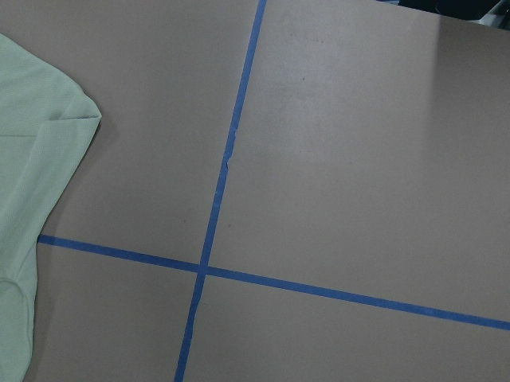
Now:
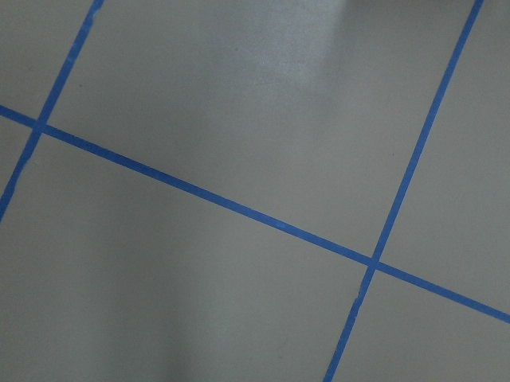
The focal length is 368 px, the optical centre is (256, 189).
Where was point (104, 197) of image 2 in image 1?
[270, 321]
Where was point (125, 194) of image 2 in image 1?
[287, 314]
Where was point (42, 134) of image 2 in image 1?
[206, 276]
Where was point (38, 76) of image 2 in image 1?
[193, 225]
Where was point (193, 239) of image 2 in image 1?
[355, 342]
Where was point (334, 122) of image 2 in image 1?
[451, 206]
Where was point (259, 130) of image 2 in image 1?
[388, 228]
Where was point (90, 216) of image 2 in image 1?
[262, 342]
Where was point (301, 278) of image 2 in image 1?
[461, 358]
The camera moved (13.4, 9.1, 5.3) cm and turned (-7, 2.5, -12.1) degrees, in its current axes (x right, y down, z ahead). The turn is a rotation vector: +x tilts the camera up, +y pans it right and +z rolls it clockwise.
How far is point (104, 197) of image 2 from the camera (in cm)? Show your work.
Match in image 1: (270, 321)
Lens distortion: small
With the camera's turn undone = (270, 321) rotated by (7, -2.5, 12.1) degrees = (231, 271)
Parallax in x = 231 − 104 = 127 px
Pixels from centre = 231 − 256 = -25 px
Depth = (focal length × move right − pixels from centre × move ahead) / parallax = (368 × 13.4 − (-25) × 5.3) / 127 = (4931.2 − (-132.5)) / 127 = 5063.7 / 127 = 39.9 cm
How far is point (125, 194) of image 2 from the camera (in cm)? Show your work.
Match in image 1: (287, 314)
Lens distortion: small
With the camera's turn undone = (287, 314) rotated by (7, -2.5, 12.1) degrees = (249, 268)
Parallax in x = 249 − 125 = 124 px
Pixels from centre = 249 − 256 = -7 px
Depth = (focal length × move right − pixels from centre × move ahead) / parallax = (368 × 13.4 − (-7) × 5.3) / 124 = (4931.2 − (-37.1)) / 124 = 4968.3 / 124 = 40.1 cm
